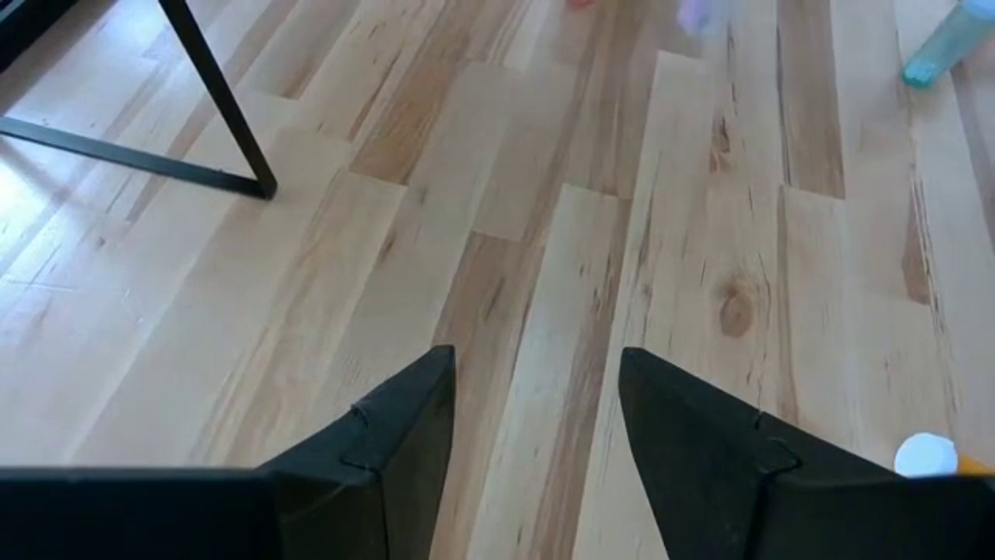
1. How far must the jaws travel forward to reach the level of the white cap near column 927, row 451? Answer in inches. Roughly is fine.
4
2. In gripper coordinates, how is the pale teal bottle offset from the fingertips? Answer in inches. Roughly is fine. Use signs: + is right and down and forward.
12, -4, 11
3. What left-right shift would put the TCP in line with the white cap near column 927, row 451? Answer in inches. Roughly is fine. Use signs: + is right.
7
4. If I want the jaws centered on the white cap near column 927, row 451 vertically in the wrist view, how far up or down do I go? Answer in inches. Roughly is fine. Use signs: + is down.
4
